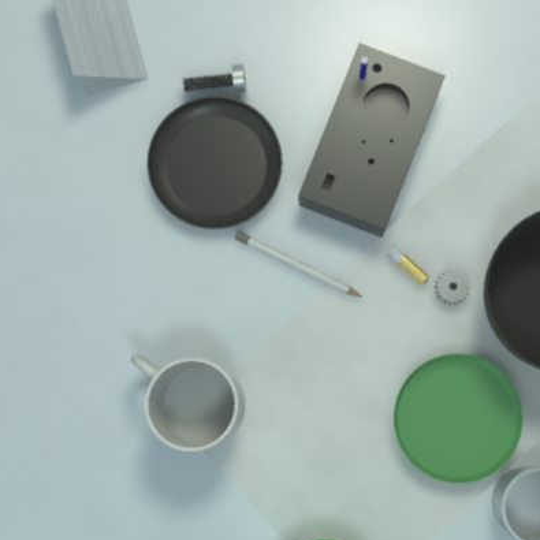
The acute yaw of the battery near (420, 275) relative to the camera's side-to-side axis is 42 deg.
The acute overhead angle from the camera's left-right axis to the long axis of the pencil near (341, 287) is 27 deg.
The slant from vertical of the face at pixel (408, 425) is 90 deg.
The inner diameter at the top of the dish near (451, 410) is 13.1 cm.
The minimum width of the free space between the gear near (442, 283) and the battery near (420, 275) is 0.8 cm.
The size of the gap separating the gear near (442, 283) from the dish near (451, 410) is 5.2 cm.
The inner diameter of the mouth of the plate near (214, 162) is 13.8 cm.
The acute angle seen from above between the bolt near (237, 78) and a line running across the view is 6 deg.
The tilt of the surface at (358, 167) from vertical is 90 deg.
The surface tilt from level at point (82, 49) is 44 deg.
